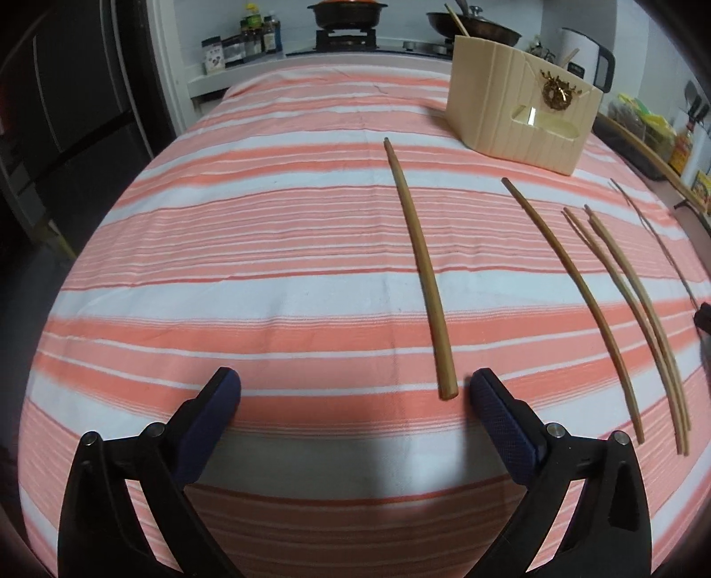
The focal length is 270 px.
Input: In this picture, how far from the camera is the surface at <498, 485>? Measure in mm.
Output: 80 mm
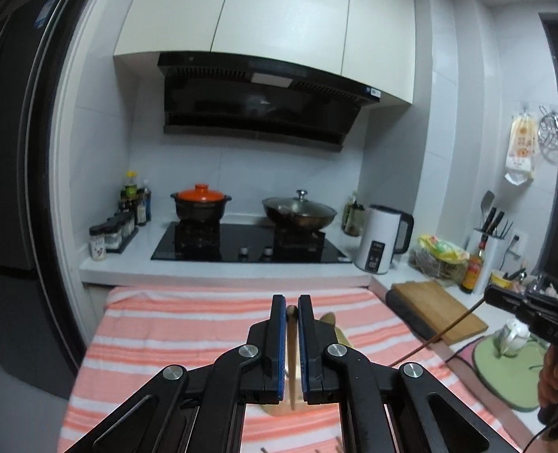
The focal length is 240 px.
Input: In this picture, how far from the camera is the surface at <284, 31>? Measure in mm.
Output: 704 mm
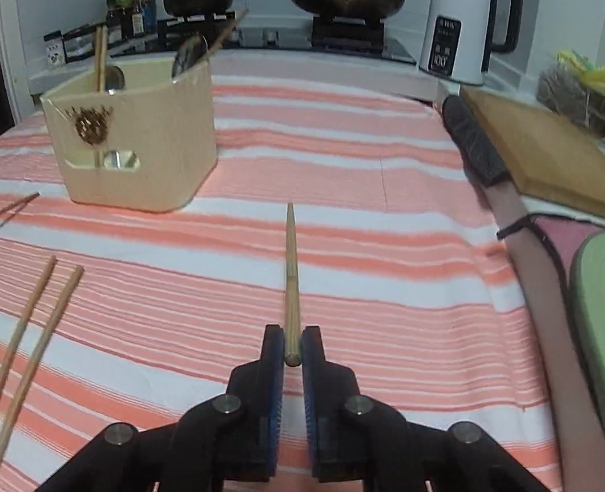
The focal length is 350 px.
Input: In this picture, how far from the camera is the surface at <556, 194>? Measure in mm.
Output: 256 mm
